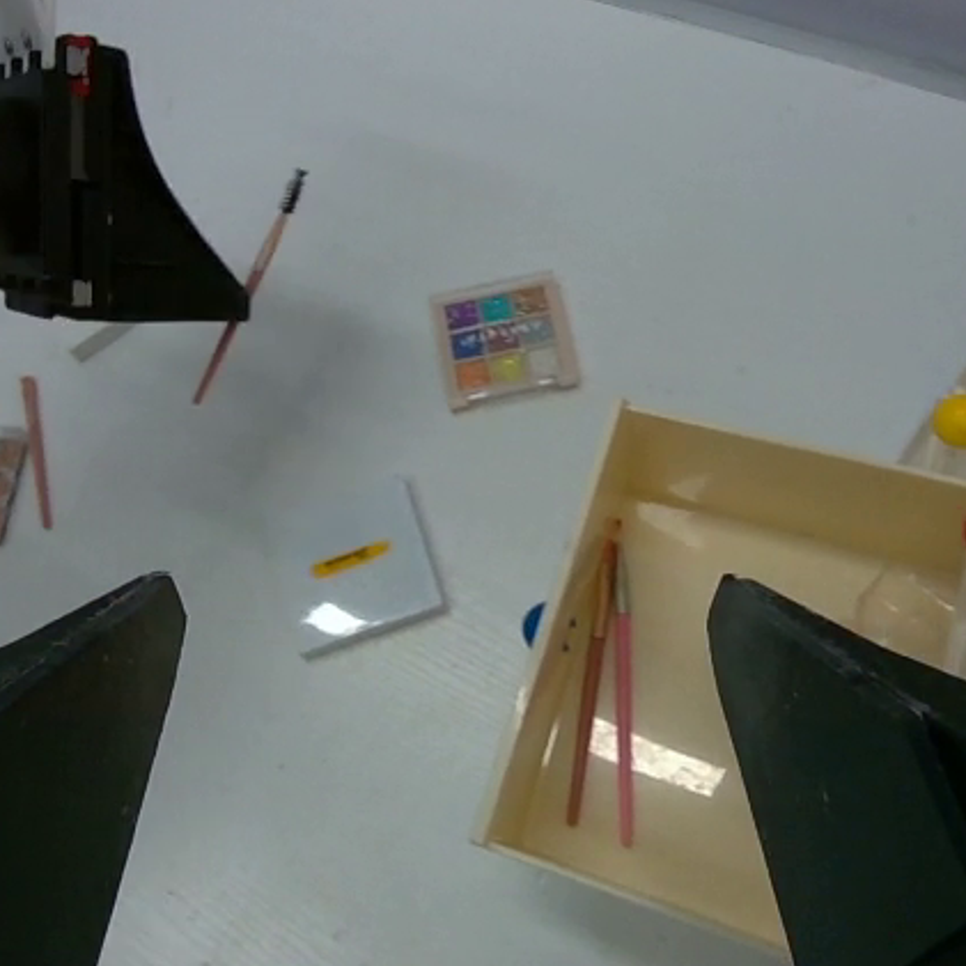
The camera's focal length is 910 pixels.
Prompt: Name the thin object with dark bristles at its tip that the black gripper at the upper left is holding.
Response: A makeup brush

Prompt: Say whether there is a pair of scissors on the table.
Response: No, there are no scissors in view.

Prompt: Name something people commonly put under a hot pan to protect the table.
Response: A trivet

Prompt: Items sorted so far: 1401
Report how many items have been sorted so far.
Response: 1401 items

Prompt: Am I right that the colourful eyeshadow palette near column 505, row 340 is wider than 3.6 cm?
Response: Yes

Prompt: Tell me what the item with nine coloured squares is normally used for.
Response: Adding colour to eyelids

Prompt: Would the white square card near column 370, row 572 go between two walls 4 cm apart?
Response: No

